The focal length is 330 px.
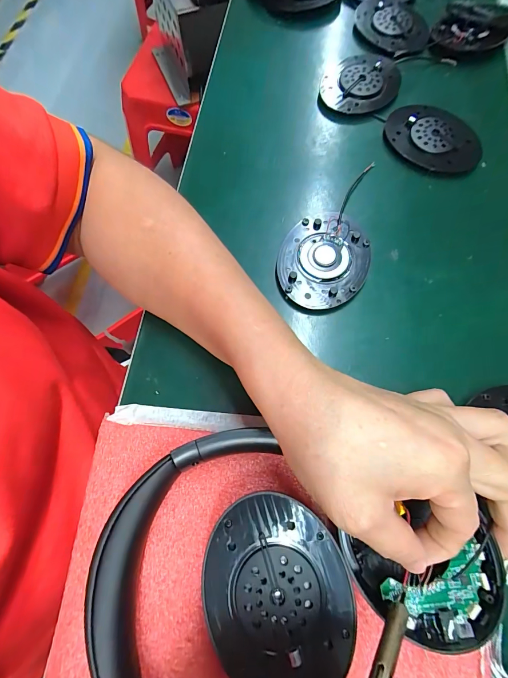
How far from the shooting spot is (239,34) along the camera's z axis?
351 millimetres

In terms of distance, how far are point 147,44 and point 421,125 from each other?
0.76 metres

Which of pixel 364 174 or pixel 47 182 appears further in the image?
pixel 364 174

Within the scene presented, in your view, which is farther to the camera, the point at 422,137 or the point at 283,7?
the point at 283,7

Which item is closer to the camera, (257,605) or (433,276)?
(257,605)

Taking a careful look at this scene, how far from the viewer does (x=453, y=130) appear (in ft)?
0.95

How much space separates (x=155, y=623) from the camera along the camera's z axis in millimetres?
181

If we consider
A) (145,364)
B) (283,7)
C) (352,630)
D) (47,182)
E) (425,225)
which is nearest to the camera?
(352,630)

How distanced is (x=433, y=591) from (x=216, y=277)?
20.1 cm

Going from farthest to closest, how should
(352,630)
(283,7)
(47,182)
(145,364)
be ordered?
(283,7) > (145,364) > (47,182) > (352,630)

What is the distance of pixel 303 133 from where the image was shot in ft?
1.01

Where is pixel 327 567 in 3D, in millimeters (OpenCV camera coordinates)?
(37, 115, 164)

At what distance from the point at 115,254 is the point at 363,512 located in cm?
19.9

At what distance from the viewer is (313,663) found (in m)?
0.15

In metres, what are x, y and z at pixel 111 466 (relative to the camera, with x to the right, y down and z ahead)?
(-0.090, 0.081, 0.208)

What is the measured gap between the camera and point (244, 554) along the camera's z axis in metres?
0.17

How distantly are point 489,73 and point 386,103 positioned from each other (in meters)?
0.12

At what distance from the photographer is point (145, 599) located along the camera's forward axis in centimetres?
18.4

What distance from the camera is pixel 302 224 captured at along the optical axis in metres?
0.26

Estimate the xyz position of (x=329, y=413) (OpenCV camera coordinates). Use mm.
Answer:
(33, 33, 145)

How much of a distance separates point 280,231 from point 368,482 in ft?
0.64

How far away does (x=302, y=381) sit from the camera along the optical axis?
0.16m

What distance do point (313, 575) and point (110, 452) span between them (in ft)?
0.45
